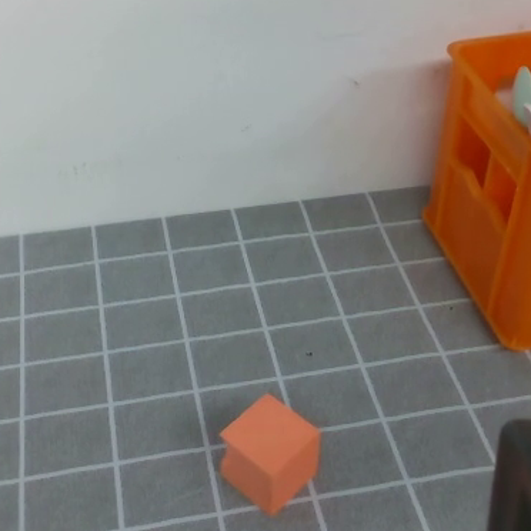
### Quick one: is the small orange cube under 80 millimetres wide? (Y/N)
Y

